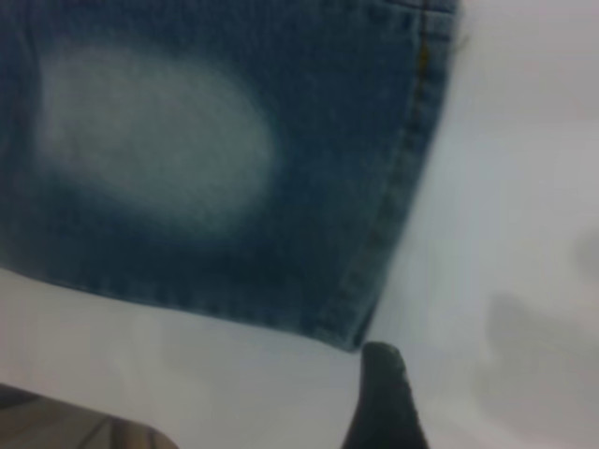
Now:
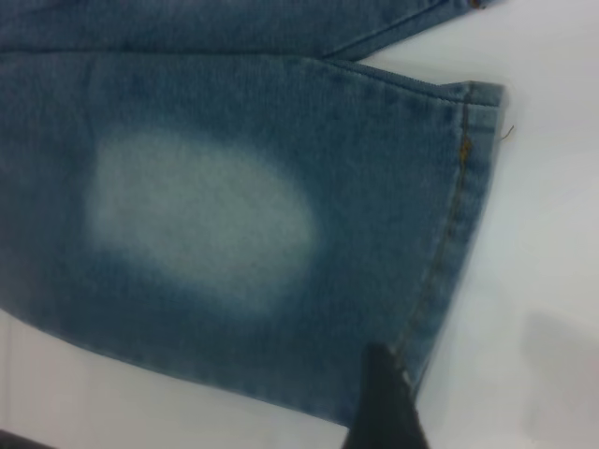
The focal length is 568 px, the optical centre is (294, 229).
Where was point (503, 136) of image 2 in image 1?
[458, 45]
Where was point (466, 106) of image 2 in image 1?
[424, 12]
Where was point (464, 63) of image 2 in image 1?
out of view
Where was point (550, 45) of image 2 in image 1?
out of view
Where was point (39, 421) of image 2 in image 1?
out of view
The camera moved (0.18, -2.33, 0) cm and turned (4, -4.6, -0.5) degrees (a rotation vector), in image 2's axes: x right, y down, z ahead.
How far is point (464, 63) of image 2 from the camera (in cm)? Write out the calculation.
In image 1: out of view, so can't triangulate
Depth ≈ 28.2 cm
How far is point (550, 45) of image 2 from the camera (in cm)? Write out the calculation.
In image 1: out of view, so can't triangulate
Depth ≈ 26.5 cm
